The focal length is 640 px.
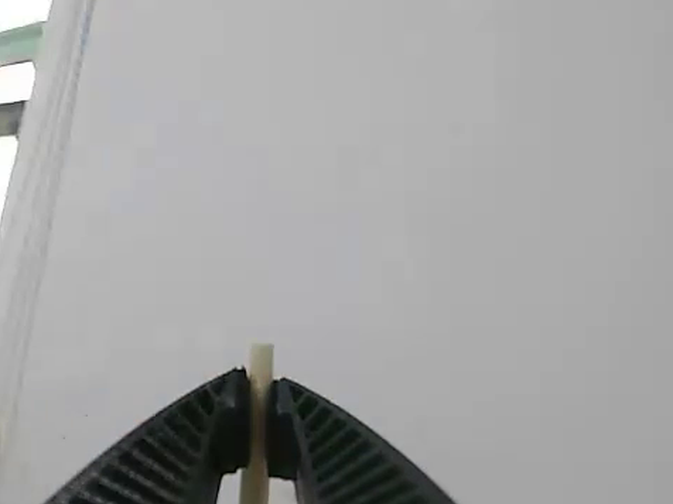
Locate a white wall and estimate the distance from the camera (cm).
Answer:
(475, 133), 43.0 cm

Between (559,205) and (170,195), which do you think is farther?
(170,195)

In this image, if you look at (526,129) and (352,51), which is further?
(352,51)

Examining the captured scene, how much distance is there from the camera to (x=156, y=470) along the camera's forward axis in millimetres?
92

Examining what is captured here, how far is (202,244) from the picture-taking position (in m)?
0.504

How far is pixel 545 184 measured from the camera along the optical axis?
0.401 metres

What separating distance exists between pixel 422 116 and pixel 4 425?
436 millimetres

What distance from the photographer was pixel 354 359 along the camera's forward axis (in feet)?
1.393

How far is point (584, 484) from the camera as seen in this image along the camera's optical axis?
0.347 metres

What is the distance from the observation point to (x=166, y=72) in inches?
22.39

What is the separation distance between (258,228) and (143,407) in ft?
0.544

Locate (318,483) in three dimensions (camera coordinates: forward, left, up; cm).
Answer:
(9.3, 0.3, -3.4)

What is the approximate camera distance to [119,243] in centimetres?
53.9

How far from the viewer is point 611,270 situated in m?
0.369

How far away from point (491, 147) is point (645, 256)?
0.116m

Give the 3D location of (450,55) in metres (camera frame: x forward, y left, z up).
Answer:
(0.456, -0.080, 0.138)

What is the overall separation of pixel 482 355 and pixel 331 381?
0.103 m
